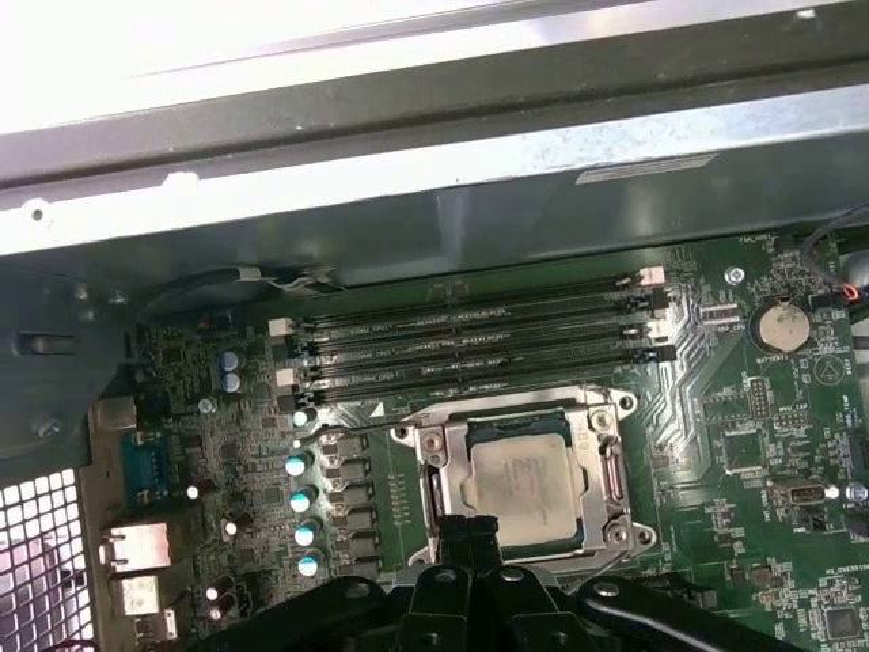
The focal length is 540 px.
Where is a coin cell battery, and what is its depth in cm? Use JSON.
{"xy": [781, 328], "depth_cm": 21.5}
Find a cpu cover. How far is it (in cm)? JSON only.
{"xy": [604, 476], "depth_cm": 21.6}
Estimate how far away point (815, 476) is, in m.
0.219
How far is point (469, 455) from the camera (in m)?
0.218
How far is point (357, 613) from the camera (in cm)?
10.3
